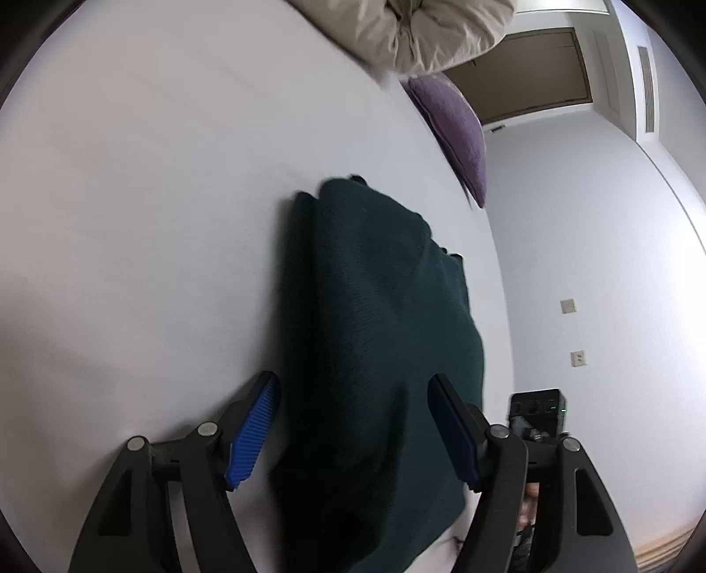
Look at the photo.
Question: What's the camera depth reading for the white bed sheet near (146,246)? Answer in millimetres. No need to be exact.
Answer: 71 millimetres

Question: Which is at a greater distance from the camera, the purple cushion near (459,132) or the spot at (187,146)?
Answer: the purple cushion near (459,132)

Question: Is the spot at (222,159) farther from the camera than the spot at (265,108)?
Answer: nope

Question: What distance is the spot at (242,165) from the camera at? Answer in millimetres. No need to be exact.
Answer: 111 millimetres

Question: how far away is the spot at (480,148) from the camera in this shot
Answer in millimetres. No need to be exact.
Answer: 626 millimetres

